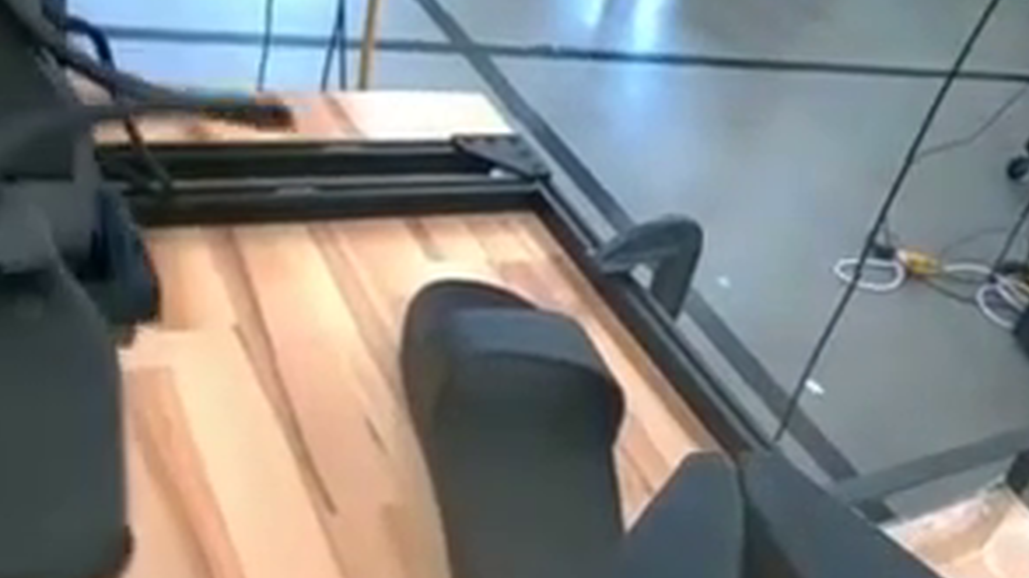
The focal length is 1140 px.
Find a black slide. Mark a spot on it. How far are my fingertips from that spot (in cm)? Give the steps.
Where the fingertips would meet: at (747, 487), depth ≈ 10.9 cm
Black slide: at (512, 387), depth ≈ 59.1 cm
Forward = object depth − fingertip depth = 59.1 − 10.9 = 48.2 cm
Right of the fingertips ≈ -7.5 cm
Down from the fingertips ≈ 3.0 cm
Total distance = √(forward² + right² + down²) = √(48.2² + (-7.5)² + 3.0²) = 48.9 cm
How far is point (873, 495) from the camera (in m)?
0.41
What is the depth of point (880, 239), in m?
2.98
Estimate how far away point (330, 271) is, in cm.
72.7
